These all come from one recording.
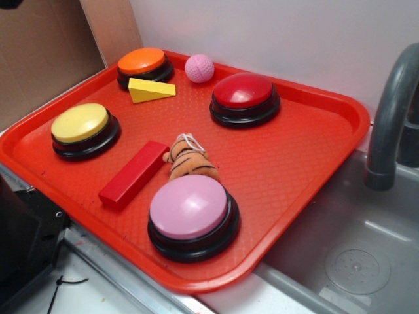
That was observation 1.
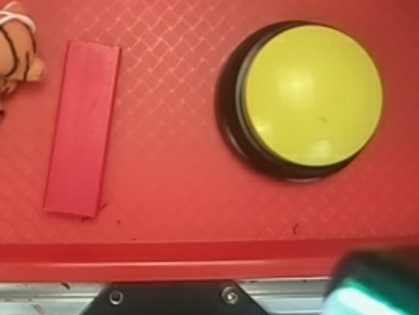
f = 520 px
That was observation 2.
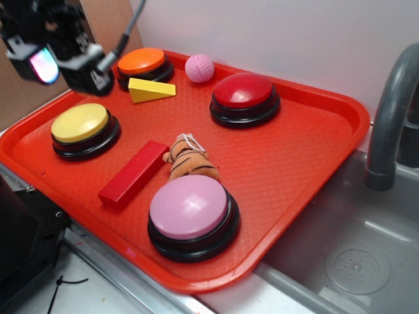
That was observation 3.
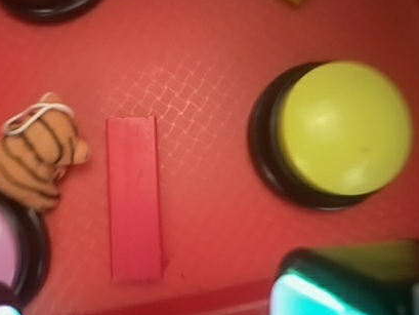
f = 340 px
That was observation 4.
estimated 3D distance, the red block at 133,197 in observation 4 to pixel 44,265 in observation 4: 69 mm
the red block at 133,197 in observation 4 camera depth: 191 mm
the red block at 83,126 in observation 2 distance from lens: 276 mm
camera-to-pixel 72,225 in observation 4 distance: 198 mm
